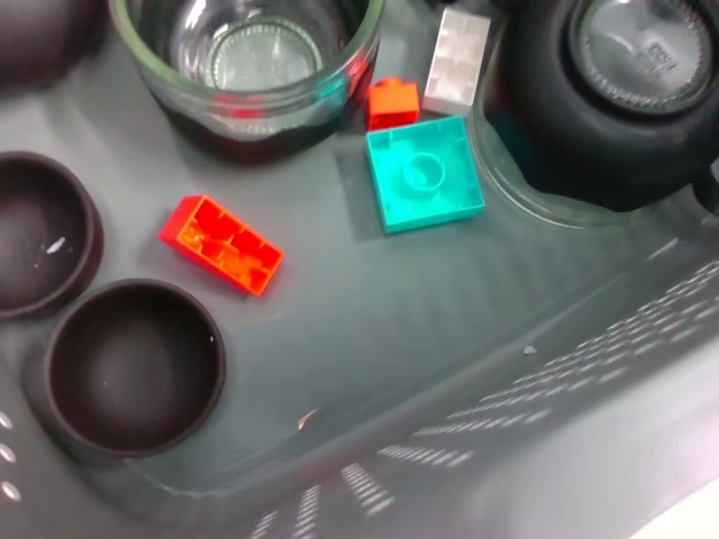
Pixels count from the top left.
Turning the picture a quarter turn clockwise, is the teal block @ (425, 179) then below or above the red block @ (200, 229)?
below
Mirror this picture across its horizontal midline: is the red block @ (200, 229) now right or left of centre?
left
